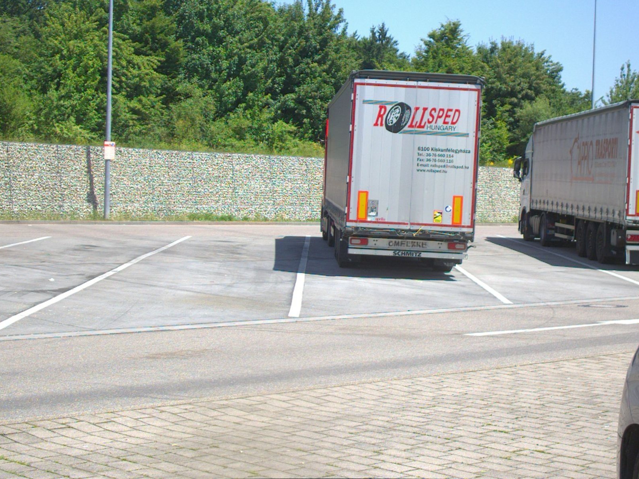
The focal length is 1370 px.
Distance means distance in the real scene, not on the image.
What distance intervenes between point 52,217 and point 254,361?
33.4 meters

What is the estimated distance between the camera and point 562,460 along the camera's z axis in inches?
309

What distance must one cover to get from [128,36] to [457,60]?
2216 centimetres

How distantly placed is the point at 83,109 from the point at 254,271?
84.3 ft

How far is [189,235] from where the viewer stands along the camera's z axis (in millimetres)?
39910

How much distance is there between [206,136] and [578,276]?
2711 centimetres

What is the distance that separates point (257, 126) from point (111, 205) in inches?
388

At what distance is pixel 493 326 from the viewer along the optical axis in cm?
1794

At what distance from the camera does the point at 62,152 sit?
47477 mm

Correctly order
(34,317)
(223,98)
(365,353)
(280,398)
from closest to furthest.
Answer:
(280,398), (365,353), (34,317), (223,98)

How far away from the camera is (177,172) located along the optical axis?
50932 mm

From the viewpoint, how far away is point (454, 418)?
910 centimetres

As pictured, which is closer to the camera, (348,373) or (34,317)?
(348,373)

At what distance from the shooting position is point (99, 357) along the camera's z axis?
1353 centimetres

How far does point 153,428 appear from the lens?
8.41m

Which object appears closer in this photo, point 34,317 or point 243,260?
point 34,317

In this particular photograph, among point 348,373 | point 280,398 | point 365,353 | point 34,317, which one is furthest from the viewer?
point 34,317

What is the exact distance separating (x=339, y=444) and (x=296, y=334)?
27.2 ft

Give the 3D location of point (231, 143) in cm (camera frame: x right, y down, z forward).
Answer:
(-358, -391, 5591)

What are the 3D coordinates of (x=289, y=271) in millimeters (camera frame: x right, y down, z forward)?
(-601, 640, 27354)

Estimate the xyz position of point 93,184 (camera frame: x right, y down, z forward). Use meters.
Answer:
(-7.95, -1.94, 48.15)

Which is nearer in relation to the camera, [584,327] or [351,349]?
[351,349]

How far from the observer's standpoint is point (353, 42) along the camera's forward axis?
62.7m
